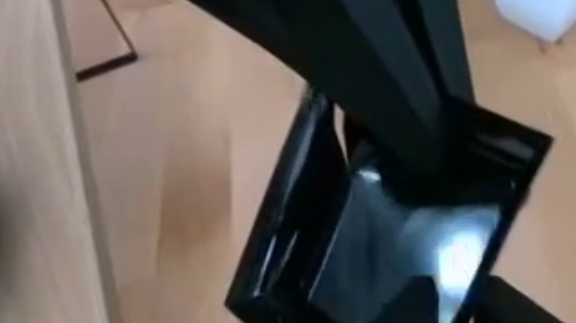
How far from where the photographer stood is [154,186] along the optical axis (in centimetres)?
42.5

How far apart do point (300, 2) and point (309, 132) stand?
0.101 feet

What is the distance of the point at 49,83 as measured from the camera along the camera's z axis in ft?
0.914

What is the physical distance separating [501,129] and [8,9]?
0.280 m

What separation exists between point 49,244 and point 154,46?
31.6cm

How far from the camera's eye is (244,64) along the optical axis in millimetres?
479

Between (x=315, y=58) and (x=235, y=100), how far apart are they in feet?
1.123

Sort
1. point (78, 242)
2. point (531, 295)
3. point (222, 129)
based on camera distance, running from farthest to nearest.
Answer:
1. point (222, 129)
2. point (531, 295)
3. point (78, 242)

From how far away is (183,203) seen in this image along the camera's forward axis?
412 mm

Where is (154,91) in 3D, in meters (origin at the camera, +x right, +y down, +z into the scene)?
(-0.100, -0.053, 0.482)

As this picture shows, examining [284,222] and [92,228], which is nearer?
[284,222]

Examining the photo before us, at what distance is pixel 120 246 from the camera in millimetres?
402

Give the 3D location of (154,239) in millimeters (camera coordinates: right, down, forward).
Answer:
(-84, 51, 399)

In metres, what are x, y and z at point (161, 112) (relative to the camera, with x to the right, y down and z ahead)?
(-0.092, -0.036, 0.467)

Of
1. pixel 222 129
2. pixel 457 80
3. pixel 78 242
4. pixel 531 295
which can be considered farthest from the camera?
pixel 222 129

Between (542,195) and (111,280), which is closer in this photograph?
(111,280)

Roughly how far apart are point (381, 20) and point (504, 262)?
258 millimetres

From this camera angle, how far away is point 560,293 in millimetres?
308

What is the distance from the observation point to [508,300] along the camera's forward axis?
87 millimetres

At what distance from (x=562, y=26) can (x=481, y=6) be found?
75 mm

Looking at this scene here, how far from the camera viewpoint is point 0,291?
0.217 meters

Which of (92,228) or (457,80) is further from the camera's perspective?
(92,228)

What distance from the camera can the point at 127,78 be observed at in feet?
1.631
